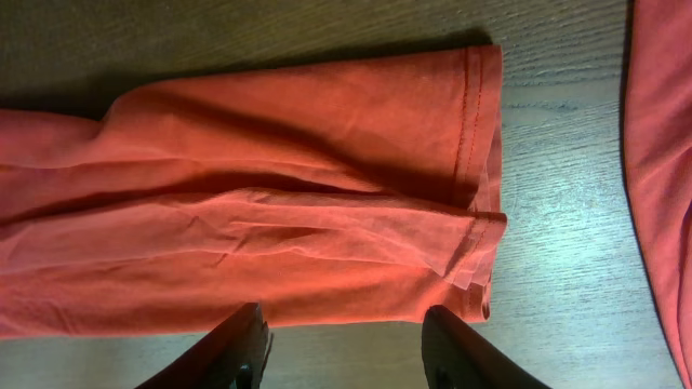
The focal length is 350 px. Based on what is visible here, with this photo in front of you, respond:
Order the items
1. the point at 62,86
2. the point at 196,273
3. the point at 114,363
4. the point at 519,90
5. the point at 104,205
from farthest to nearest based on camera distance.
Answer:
the point at 114,363
the point at 196,273
the point at 104,205
the point at 62,86
the point at 519,90

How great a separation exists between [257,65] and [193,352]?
0.153 m

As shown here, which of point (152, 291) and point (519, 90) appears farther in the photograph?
point (152, 291)

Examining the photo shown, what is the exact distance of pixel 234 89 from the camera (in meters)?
0.184

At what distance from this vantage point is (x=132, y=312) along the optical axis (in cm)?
28.0

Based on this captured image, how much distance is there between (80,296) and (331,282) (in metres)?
0.207

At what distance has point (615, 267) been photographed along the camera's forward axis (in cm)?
21.9

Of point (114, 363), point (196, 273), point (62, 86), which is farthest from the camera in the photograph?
point (114, 363)

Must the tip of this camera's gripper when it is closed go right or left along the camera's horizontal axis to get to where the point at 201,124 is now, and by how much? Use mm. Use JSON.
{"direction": "left", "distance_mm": 73}

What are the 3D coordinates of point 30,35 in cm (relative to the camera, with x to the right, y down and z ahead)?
(-16.9, -8.6, 18.9)

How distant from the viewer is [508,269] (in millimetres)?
229

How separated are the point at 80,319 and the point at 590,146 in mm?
388

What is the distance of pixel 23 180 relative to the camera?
23.3 cm

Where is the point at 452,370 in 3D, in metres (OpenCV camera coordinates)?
(0.023, 0.037, 0.073)

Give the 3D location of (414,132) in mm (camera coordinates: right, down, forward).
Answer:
(37, -31, 181)

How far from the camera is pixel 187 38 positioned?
0.591 ft

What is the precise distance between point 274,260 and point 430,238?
11.0cm

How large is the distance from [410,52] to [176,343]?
11.85 inches

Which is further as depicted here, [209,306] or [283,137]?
[209,306]

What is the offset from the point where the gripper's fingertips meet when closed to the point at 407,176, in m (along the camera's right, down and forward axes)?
(0.035, -0.044, 0.096)

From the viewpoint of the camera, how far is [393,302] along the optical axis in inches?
9.63

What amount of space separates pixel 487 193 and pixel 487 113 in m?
0.053

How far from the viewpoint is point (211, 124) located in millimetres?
183

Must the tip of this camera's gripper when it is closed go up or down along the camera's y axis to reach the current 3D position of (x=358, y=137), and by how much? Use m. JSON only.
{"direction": "up", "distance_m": 0.064}

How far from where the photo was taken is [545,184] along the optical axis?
197mm

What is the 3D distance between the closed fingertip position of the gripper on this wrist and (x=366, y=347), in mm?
206

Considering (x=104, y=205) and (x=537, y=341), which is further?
(x=537, y=341)
